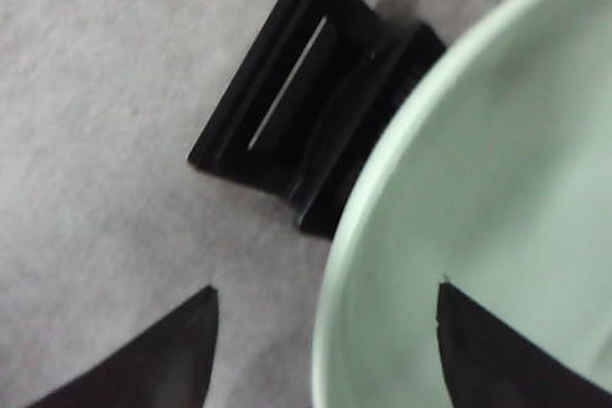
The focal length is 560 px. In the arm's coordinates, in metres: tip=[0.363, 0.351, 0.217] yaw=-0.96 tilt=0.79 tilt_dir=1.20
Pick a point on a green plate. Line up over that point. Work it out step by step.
Green plate: at (538, 184)
Where the gripper would land: (336, 304)
Gap right in the image ~ 0.035 m
Gap up in the image ~ 0.040 m
Image right, in the arm's axes = (cos(yaw), sin(yaw)) = (cos(-0.96), sin(-0.96)) = (0.574, -0.819)
Image up, in the arm's axes = (-sin(yaw), cos(yaw)) = (0.819, 0.574)
Move = gap right * image right + gap up * image up = 0.035 * (0.574, -0.819) + 0.040 * (0.819, 0.574) = (0.053, -0.006) m
Target = tip + move = (0.363, 0.351) + (0.053, -0.006) = (0.416, 0.345) m
Distance to move = sqrt(0.053**2 + (-0.006)**2) = 0.053 m
Already lined up (within 0.02 m)? 0.053 >= 0.02, so no
